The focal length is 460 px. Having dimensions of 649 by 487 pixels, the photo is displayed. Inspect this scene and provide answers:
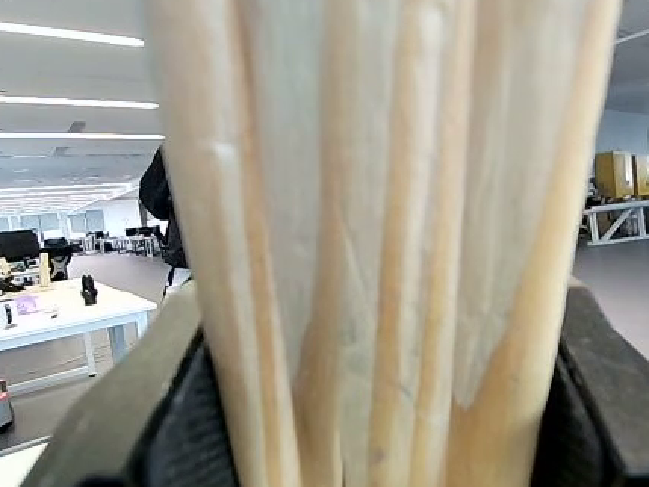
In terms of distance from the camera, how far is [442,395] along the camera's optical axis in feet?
0.20

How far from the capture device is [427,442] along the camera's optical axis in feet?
0.21

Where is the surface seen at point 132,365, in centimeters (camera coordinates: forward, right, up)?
(6.5, -2.5, -1.6)

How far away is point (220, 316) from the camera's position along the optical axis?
0.06m

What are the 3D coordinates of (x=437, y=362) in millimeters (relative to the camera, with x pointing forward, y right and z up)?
(60, 15, -16)

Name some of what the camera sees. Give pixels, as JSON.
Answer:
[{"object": "bar", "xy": [368, 220]}]

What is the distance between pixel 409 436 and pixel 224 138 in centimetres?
4.7

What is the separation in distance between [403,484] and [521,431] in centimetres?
1.9

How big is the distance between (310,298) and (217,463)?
28 mm

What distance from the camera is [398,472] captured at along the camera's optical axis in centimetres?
6.6

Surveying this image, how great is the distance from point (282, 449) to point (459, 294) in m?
0.04

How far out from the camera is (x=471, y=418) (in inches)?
2.46

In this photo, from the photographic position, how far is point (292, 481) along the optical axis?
2.78 inches

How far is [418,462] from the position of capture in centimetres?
6.5

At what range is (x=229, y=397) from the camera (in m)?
0.07
